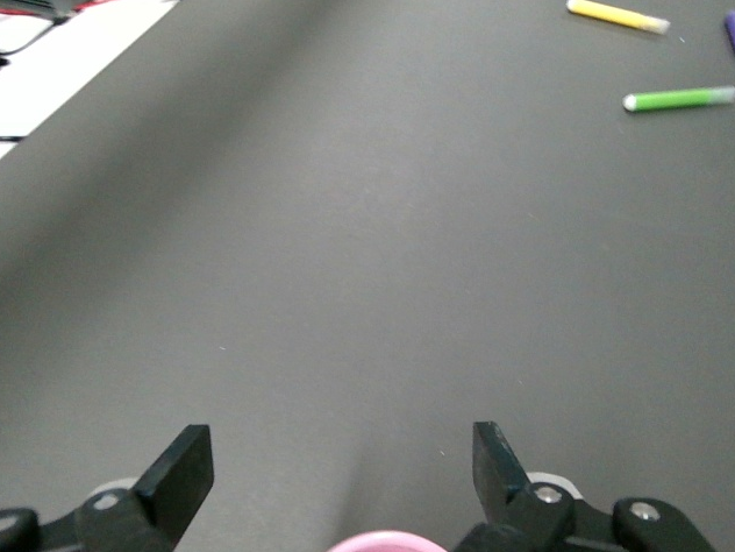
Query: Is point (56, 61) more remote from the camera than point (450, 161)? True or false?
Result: true
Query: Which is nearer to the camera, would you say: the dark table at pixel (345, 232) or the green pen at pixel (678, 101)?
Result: the dark table
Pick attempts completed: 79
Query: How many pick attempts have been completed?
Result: 79 pick attempts have been completed.
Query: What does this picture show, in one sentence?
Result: It shows a mostly empty grey surface seen past a black gripper, with a few colourful pen-like objects near the top right and part of a pink object at the bottom.
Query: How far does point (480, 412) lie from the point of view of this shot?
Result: ~319 millimetres
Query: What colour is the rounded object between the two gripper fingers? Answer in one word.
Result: Pink
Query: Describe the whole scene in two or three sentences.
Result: Two black gripper fingers reach in from the bottom of the view over a plain grey surface, with a rounded pink object partly visible between them. In the top right are a yellow and a green pen-like object, plus a bit of something purple at the edge. A bright white area with dark and red items shows in the top left corner.
